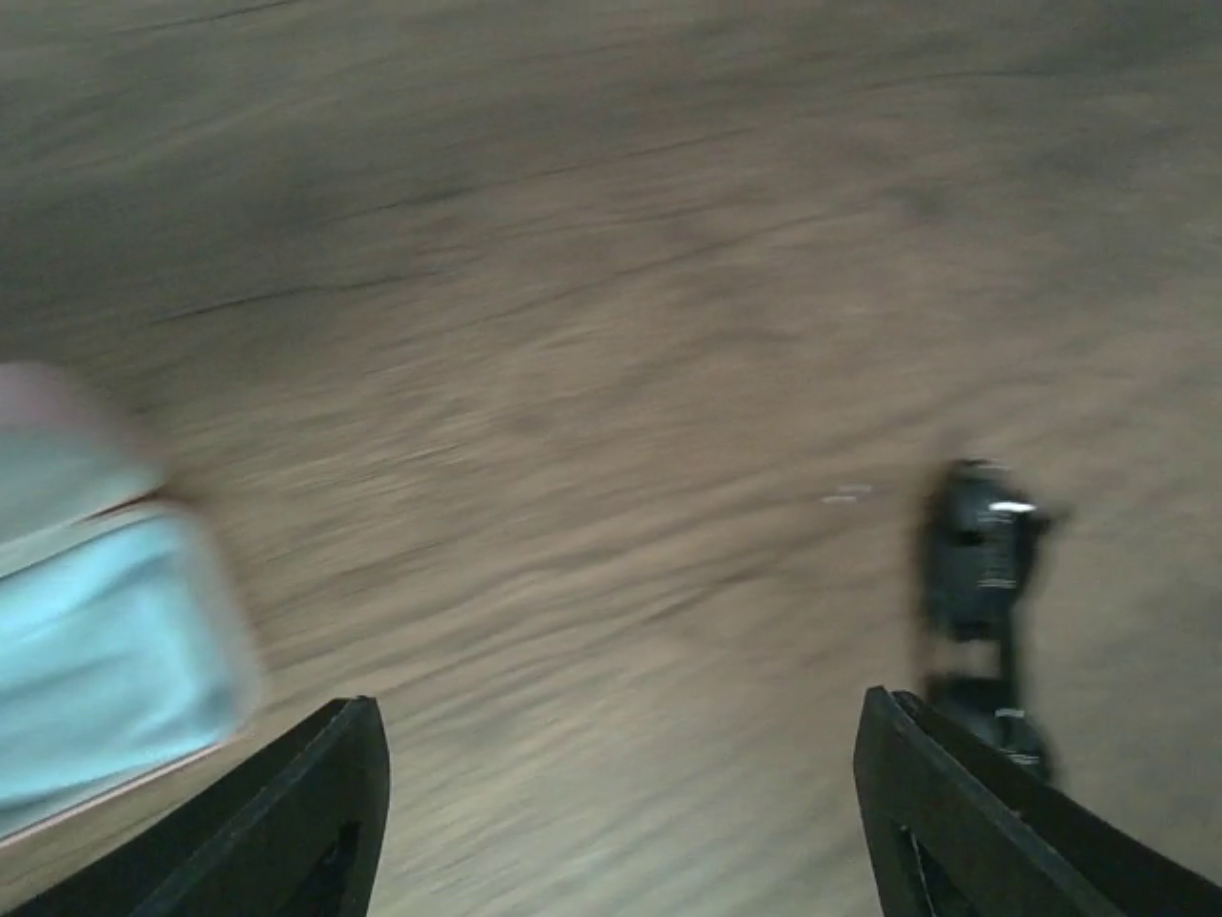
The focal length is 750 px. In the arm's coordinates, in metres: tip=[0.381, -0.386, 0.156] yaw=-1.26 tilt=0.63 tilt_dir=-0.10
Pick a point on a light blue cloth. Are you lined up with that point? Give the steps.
Light blue cloth: at (117, 679)
Where the gripper would land if lowered vertically: (494, 638)
Gap right in the image ≈ -0.099 m
Gap up in the image ≈ -0.006 m
Image right, in the arm's axes = (cos(yaw), sin(yaw)) = (cos(-1.26), sin(-1.26)) = (0.306, -0.952)
Image up, in the arm's axes = (-sin(yaw), cos(yaw)) = (0.952, 0.306)
Move = gap right × image right + gap up × image up = -0.099 × (0.306, -0.952) + (-0.006) × (0.952, 0.306) = (-0.036, 0.092) m
New position = tip + move = (0.381, -0.386) + (-0.036, 0.092) = (0.345, -0.294) m
Length of the move = √((-0.036)² + 0.092²) = 0.099 m
Lined up (within 0.02 m)? 0.099 ≥ 0.02, so no
